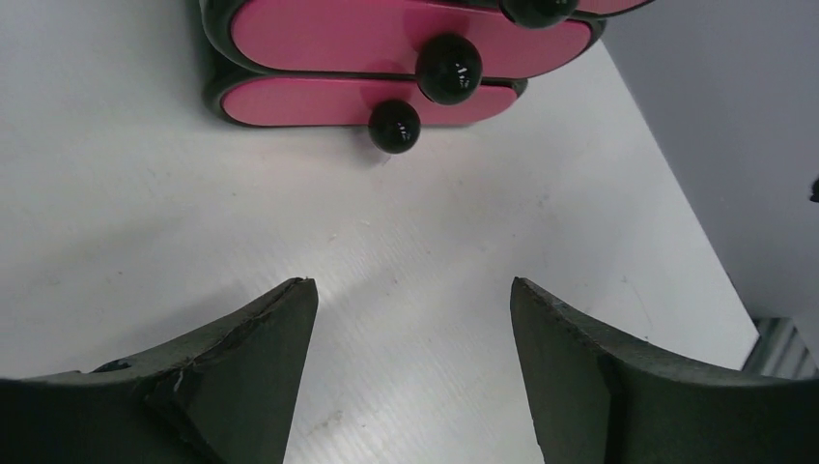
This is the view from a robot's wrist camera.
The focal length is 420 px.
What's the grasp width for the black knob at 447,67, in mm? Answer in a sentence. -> Measured across, the black knob at 447,67 comes to 30 mm.
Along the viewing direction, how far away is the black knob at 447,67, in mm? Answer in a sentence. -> The range from the camera to the black knob at 447,67 is 182 mm.
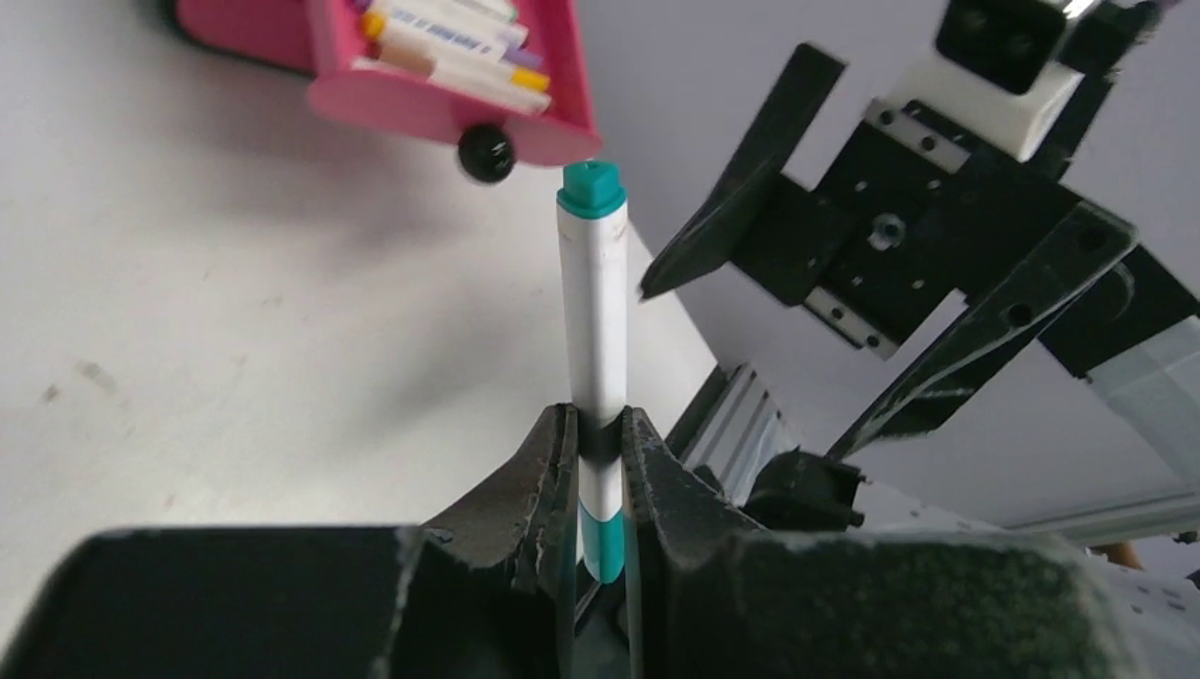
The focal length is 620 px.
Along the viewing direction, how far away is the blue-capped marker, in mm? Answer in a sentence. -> The range from the camera to the blue-capped marker is 109 mm.
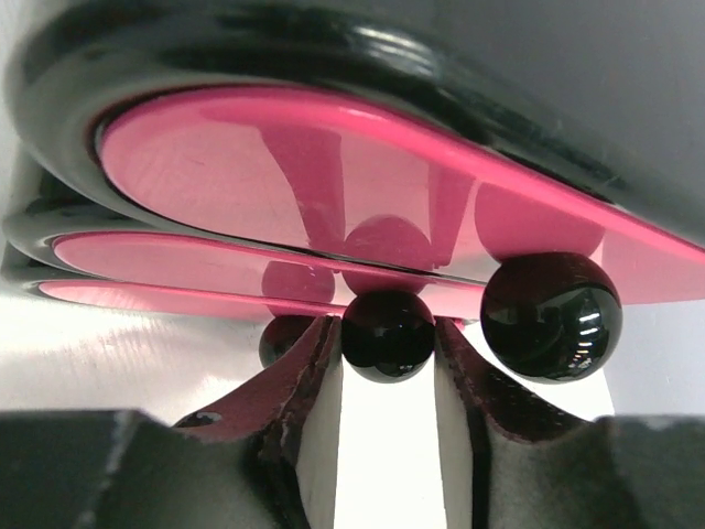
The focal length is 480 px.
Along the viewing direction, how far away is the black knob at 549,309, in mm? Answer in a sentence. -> The range from the camera to the black knob at 549,309 is 105 mm.
